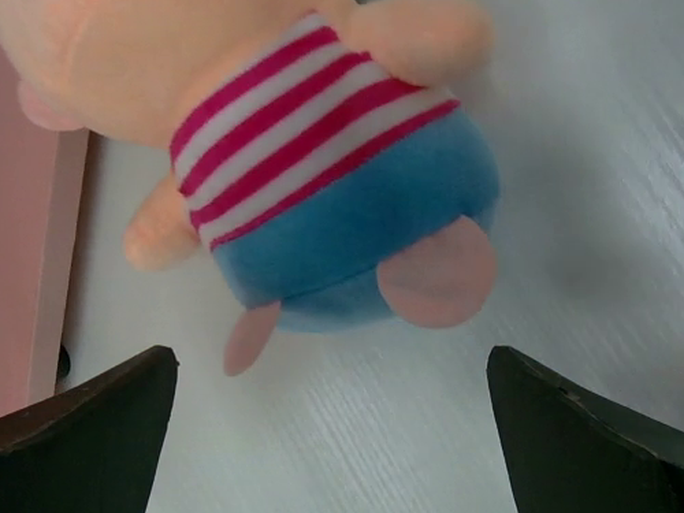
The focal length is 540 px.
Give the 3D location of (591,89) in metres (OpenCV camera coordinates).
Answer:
(0.073, -0.049, 0.158)

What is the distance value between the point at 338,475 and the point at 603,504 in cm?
14.2

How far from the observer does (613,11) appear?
0.503ft

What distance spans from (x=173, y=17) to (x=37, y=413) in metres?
0.094

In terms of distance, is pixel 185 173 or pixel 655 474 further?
pixel 185 173

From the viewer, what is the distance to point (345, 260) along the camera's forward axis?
137 millimetres

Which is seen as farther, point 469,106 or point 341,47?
point 469,106

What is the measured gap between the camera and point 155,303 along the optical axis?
0.785ft

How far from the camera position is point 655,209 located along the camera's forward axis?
154 mm

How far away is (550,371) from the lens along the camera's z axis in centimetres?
11.9

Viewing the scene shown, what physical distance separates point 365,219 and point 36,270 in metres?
0.172

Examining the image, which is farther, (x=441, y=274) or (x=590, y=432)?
(x=441, y=274)

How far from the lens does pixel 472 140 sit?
14.2 cm

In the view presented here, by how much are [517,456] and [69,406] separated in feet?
0.316

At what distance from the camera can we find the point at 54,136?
216mm

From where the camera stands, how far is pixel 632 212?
0.157 meters

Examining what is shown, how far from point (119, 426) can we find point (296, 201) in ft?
0.219

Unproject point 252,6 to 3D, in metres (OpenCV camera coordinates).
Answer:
(-0.022, -0.061, 0.133)

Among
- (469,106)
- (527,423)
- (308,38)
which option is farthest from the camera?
(469,106)

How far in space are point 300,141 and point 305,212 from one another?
0.058ft

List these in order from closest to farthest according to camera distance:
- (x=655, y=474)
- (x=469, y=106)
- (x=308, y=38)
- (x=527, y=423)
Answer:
(x=655, y=474) < (x=527, y=423) < (x=308, y=38) < (x=469, y=106)

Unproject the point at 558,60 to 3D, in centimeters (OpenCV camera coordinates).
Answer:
(6.5, -5.8, 16.1)

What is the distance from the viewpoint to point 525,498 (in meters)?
0.117
